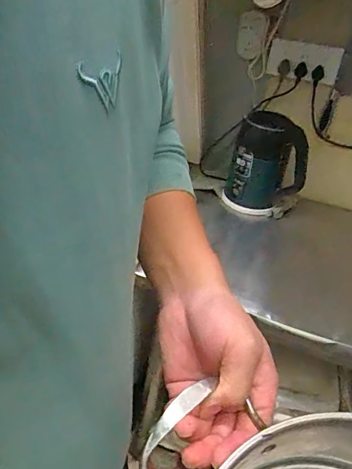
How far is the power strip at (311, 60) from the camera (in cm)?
107.3
